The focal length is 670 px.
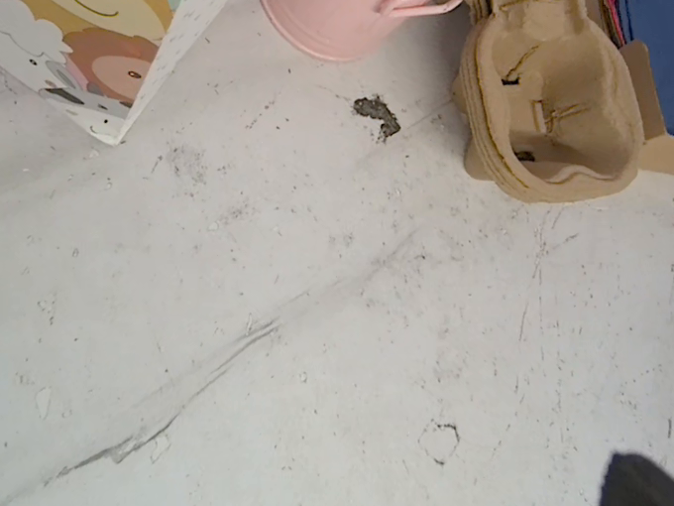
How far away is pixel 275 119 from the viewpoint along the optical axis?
366 mm

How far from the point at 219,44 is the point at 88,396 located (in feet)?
0.590

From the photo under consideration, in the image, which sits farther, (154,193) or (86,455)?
(154,193)

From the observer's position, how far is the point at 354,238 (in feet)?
1.243

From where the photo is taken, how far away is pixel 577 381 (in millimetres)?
434

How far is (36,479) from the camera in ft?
0.970

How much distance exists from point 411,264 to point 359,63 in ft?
0.376

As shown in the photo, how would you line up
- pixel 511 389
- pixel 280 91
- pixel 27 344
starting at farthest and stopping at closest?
pixel 511 389 > pixel 280 91 > pixel 27 344

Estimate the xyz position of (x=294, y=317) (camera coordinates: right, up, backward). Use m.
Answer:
(-0.024, -0.028, -0.357)

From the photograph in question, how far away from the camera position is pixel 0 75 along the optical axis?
30.4cm

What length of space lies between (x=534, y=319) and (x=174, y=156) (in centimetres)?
23.3

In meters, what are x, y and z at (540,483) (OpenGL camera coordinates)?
(0.109, -0.113, -0.411)

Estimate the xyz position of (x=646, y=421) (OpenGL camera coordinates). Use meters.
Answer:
(0.185, -0.089, -0.453)

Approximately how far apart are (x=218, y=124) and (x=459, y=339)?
0.176 meters

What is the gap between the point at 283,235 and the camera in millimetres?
361

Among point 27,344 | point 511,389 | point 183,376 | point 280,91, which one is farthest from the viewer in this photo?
point 511,389

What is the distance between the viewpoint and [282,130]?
368 mm

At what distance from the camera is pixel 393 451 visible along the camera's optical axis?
373 millimetres

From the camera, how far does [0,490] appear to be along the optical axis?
289 millimetres

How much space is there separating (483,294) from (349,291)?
0.287 ft

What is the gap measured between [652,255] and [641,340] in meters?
0.056

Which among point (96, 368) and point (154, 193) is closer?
point (96, 368)

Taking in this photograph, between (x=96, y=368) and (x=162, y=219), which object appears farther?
(x=162, y=219)
